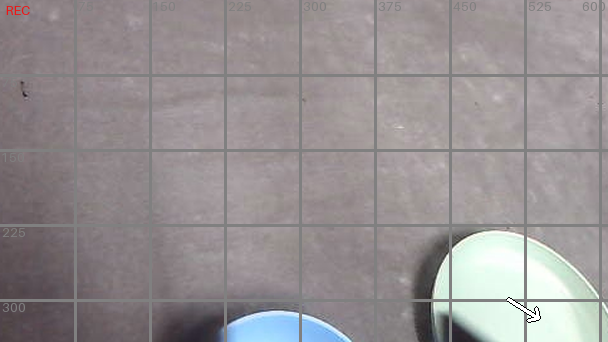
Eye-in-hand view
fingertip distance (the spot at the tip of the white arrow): 44.1 centimeters
